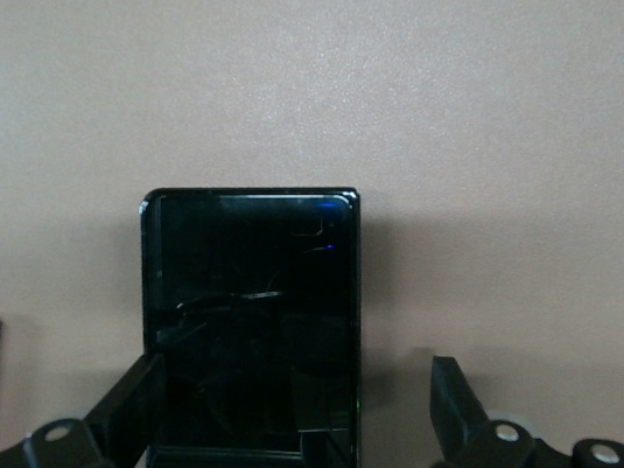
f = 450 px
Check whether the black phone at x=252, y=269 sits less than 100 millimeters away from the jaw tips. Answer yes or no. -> yes
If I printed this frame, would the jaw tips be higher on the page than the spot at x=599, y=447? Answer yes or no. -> yes
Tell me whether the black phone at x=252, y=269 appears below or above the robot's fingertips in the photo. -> above
